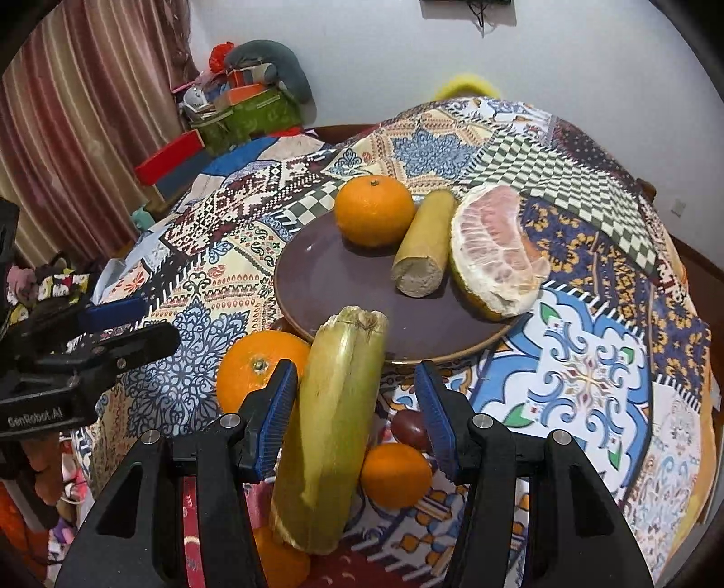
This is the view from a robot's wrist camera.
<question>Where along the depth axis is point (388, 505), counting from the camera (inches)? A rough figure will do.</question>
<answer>I'd say 4 inches.</answer>
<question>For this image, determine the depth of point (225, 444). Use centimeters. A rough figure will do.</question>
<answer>Close to 6 centimeters.</answer>
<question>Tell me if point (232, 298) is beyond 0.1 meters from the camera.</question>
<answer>yes</answer>
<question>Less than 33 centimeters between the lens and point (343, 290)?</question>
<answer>yes</answer>
